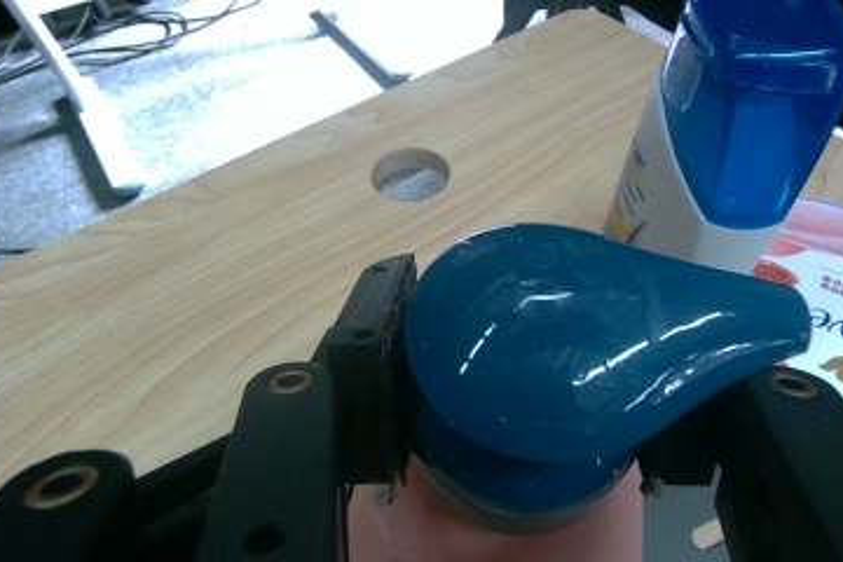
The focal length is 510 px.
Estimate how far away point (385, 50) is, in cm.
146.4
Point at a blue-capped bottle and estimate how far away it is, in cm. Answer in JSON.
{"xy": [762, 66], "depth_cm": 10.4}
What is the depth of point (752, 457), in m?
0.066
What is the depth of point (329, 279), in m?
0.276
